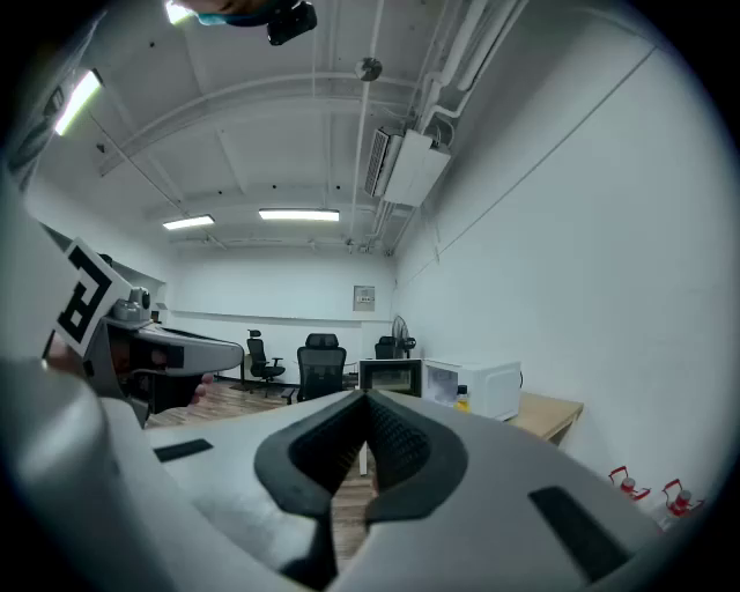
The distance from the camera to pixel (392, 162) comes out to 1.59 metres.
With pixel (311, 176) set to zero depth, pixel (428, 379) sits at -1.33 metres.
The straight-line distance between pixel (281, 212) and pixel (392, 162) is 1.62 metres.
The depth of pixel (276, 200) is 2.39 metres.
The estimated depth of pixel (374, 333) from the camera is 3.59 metres.
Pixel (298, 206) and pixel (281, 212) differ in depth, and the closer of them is pixel (281, 212).
